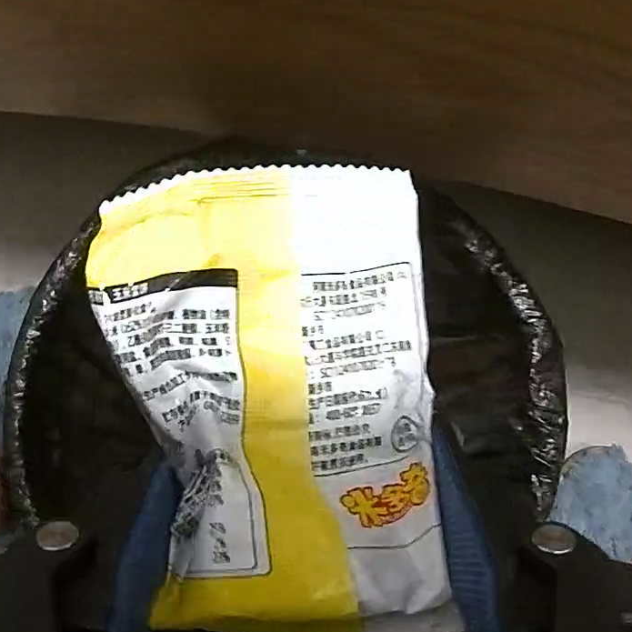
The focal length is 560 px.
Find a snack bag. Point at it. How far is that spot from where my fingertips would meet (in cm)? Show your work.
Where the fingertips would meet: at (313, 447), depth: about 12.9 cm
Snack bag: at (257, 301), depth: about 11.0 cm
Ahead = object depth - fingertip depth = 11.0 - 12.9 = -1.9 cm
Right of the fingertips: about -1.1 cm
Down from the fingertips: about -3.5 cm
Total distance = sqrt(ahead^2 + right^2 + down^2) = sqrt((-1.9)^2 + (-1.1)^2 + (-3.5)^2) = 4.1 cm
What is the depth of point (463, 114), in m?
0.218
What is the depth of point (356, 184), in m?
0.122
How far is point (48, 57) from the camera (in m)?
0.229
